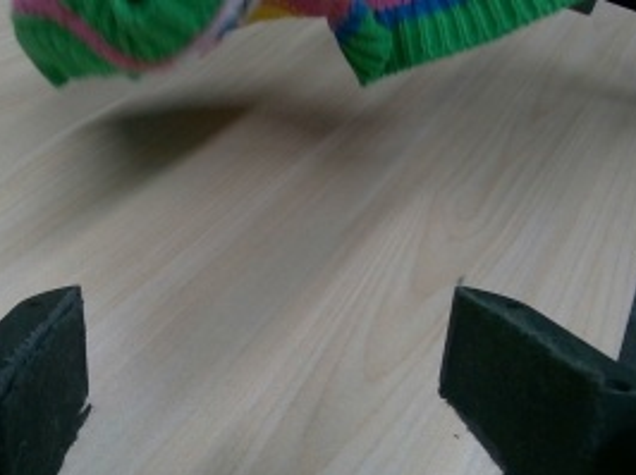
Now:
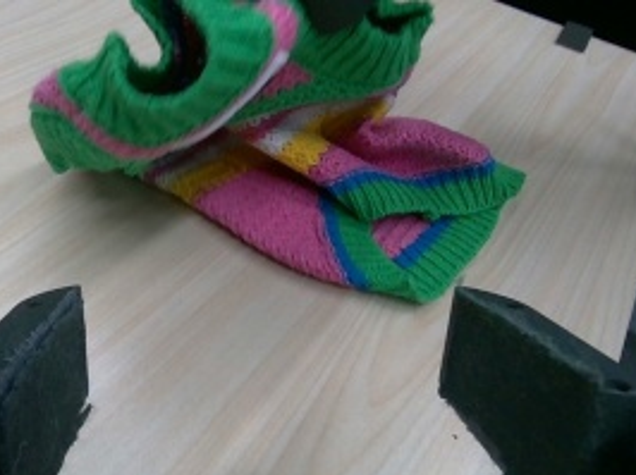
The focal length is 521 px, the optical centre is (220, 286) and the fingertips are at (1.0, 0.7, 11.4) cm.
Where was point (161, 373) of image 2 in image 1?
[148, 350]
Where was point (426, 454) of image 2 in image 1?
[424, 431]
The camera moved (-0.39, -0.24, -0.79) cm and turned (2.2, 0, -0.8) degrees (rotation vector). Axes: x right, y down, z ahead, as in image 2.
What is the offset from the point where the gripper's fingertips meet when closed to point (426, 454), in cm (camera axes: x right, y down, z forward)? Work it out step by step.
Match in image 1: (424, 431)
Lens distortion: small
With the camera's turn undone = (424, 431) rotated by (-2.2, 0, 0.8) degrees = (424, 456)
Disparity in x = 424 - 426 = -2 px, too small to triangulate
Estimated depth ~ 16.7 cm
Right of the camera = (x - centre x) * depth / focal length = (426 - 220) * 16.7 / 521 = 6.6 cm
Down from the camera = (y - centre y) * depth / focal length = (454 - 286) * 16.7 / 521 = 5.4 cm
Offset = (right, down, depth) - fingertips = (6.6, 5.4, 16.7) - (1.0, 0.7, 11.4) = (5.6, 4.7, 5.3) cm
Between the fingers? no
